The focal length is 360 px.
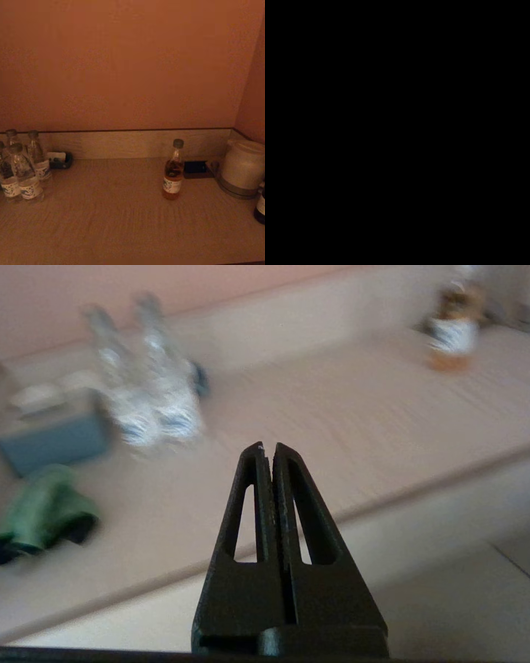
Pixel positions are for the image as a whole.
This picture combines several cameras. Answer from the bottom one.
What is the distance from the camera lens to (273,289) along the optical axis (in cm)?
79.4

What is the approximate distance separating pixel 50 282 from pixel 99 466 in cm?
36.1

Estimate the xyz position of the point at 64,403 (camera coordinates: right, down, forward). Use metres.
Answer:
(-0.353, -0.107, 0.608)

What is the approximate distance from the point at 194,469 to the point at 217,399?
23.4cm

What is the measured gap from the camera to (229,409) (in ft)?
2.269

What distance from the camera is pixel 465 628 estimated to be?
1039 mm

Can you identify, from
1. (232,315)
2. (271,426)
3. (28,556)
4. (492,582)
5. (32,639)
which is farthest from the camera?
(492,582)

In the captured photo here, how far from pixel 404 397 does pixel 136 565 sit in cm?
50.4

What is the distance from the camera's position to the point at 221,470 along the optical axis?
1.760 ft

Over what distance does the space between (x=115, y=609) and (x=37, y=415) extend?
1.282 feet

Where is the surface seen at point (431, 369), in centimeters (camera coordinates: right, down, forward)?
(31.0, -17.5, 69.8)

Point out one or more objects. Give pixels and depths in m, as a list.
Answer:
- cloth (42, 513): 0.423 m
- tissue box (53, 435): 0.566 m

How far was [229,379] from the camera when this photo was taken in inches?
31.89

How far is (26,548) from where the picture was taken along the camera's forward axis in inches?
16.03

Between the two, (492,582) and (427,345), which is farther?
(492,582)

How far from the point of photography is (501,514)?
1.729ft

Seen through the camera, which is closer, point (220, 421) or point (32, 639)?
point (32, 639)

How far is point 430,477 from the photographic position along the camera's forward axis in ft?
1.517
